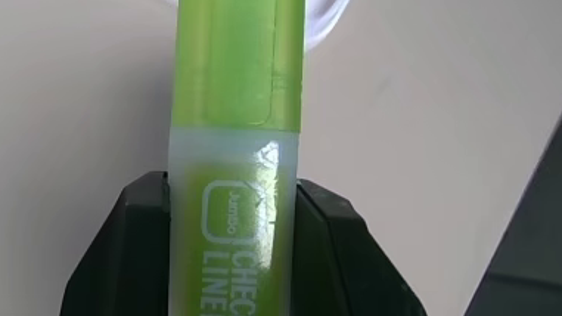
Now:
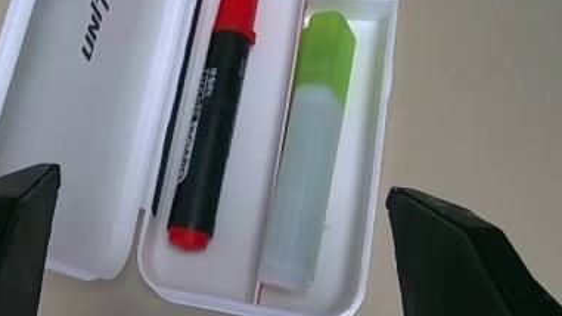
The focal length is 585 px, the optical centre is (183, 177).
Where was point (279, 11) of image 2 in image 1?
out of view
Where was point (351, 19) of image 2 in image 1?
out of view
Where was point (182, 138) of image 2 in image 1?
out of view
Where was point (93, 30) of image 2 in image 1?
out of view
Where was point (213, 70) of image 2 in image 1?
out of view
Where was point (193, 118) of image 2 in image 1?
out of view
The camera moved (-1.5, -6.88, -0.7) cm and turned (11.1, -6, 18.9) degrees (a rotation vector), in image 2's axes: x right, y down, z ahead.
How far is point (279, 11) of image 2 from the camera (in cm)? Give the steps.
In image 1: out of view, so can't triangulate
Depth by eye ≈ 25.8 cm
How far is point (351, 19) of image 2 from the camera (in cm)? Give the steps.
In image 1: out of view, so can't triangulate
Depth by eye ≈ 25.0 cm
